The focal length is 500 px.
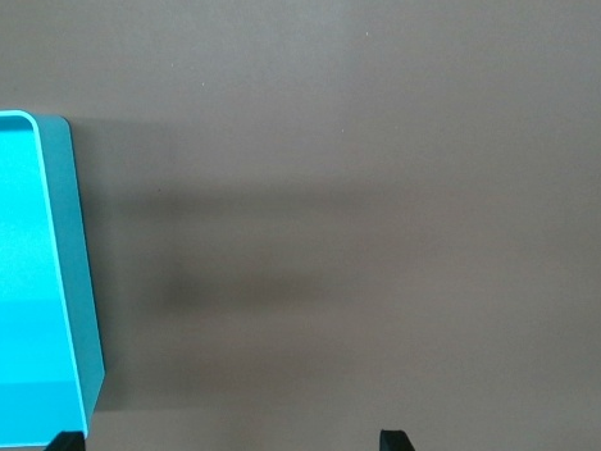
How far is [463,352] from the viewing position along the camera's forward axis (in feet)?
1.997

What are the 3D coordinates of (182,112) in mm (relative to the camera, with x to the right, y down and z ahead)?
(-118, -113, 495)

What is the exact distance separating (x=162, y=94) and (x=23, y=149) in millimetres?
153

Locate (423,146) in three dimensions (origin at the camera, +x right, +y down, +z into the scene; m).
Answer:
(0.127, -0.082, 0.533)

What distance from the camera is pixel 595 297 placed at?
0.607 metres

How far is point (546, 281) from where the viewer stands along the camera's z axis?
1.947ft

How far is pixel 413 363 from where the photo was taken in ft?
1.986

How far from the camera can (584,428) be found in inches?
26.03

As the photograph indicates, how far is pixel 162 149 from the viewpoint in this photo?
503mm

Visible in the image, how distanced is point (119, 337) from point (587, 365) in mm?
573

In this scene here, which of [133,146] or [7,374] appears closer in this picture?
[133,146]

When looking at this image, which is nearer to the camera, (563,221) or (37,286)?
(37,286)

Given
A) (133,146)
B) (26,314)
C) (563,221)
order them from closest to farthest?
1. (133,146)
2. (26,314)
3. (563,221)

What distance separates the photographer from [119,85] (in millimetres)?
481

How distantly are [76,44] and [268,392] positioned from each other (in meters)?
0.435

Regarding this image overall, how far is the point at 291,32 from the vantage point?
1.599ft

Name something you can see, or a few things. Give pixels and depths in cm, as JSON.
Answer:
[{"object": "turquoise bin", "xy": [71, 272], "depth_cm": 45.9}]

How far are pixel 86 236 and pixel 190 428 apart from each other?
0.890 feet
